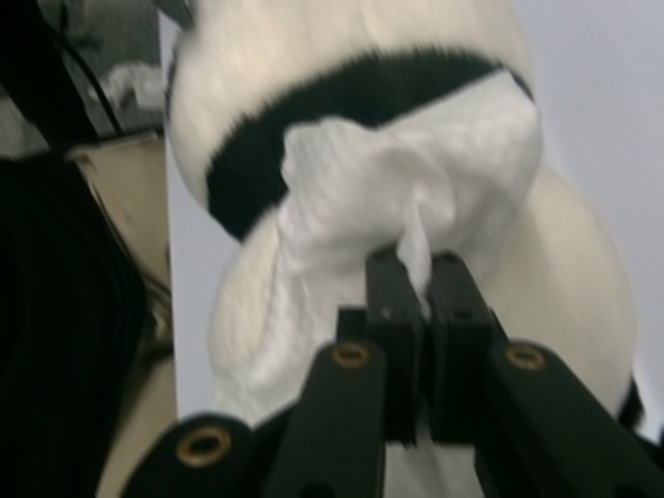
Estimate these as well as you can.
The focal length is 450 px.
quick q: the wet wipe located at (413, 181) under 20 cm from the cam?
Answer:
Yes
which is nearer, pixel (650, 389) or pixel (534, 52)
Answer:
It's pixel (650, 389).
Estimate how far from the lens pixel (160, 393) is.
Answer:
Approximately 34.2 cm.
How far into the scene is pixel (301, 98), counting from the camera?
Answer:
Estimated at 13.9 cm.
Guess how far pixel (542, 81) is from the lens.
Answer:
Approximately 26.4 cm.
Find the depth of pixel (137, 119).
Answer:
I'd estimate 113.4 cm.
